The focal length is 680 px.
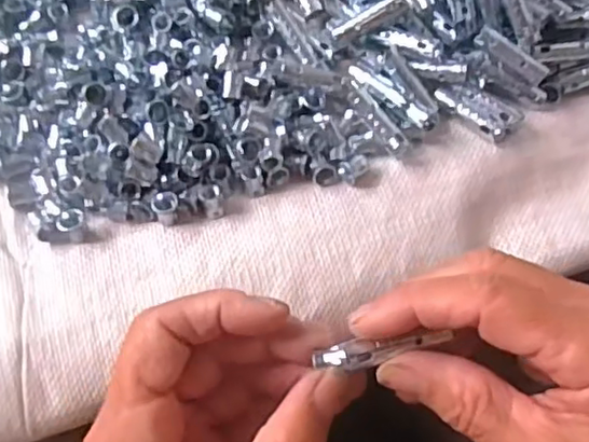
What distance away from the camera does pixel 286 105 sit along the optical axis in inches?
13.04

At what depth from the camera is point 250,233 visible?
30.8 cm

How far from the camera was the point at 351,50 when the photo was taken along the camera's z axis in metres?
0.351

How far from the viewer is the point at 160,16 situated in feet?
1.103

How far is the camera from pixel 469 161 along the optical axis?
0.327m

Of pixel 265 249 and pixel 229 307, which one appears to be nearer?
pixel 229 307

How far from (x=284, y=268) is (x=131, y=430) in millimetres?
108

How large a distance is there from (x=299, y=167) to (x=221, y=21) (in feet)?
0.285

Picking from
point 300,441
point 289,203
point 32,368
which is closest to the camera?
point 300,441

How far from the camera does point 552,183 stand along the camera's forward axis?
33.4 cm

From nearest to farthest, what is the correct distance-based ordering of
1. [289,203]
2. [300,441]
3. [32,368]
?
1. [300,441]
2. [32,368]
3. [289,203]

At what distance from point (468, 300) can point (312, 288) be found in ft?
0.326

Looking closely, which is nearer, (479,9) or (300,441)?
(300,441)

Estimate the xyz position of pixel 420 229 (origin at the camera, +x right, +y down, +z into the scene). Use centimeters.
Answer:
(5.8, 0.4, 31.3)

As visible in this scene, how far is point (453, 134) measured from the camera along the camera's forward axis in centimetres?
33.6

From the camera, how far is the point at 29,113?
32.6cm

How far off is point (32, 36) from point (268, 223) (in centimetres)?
15.5

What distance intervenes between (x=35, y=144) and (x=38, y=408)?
0.393 feet

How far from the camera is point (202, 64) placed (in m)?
0.327

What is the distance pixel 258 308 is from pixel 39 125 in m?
0.160

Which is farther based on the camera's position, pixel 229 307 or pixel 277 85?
pixel 277 85

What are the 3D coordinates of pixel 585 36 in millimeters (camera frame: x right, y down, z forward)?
(151, -96, 349)

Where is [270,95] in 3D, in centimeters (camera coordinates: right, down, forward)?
(-1.2, -6.2, 33.4)
